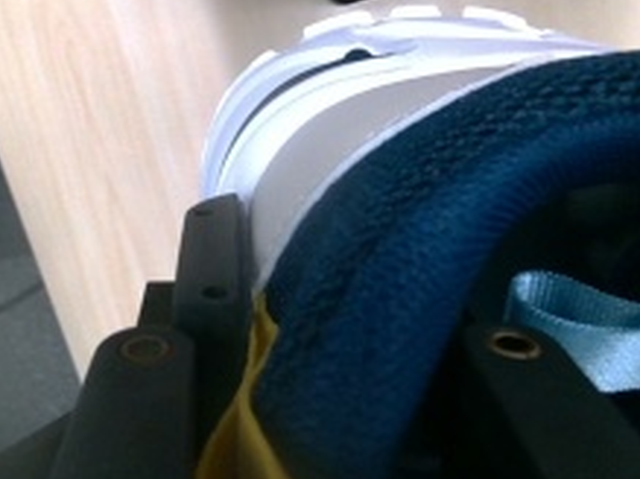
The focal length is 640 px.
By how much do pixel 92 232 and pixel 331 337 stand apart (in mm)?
419

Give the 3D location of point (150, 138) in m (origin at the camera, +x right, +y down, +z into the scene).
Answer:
(-0.123, -0.073, 0.448)

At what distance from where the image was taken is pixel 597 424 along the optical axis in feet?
0.218

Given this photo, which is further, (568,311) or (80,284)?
(80,284)

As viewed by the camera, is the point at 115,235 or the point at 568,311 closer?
the point at 568,311

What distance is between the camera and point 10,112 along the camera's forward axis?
421 mm

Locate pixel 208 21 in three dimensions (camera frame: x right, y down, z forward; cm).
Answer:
(-7.8, -15.3, 43.3)

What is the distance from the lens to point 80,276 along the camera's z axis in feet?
1.523

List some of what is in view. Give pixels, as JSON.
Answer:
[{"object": "navy knit collar", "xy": [553, 185]}]

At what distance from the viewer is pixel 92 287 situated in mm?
469

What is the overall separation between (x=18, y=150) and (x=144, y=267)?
126 millimetres

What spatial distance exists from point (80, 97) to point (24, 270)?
841 millimetres

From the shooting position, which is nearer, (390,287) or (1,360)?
(390,287)

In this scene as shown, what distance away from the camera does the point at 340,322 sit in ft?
0.248

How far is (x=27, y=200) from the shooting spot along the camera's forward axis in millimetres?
440

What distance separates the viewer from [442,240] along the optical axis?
0.254ft

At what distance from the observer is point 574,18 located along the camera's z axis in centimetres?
48.6

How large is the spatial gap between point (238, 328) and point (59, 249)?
0.414m
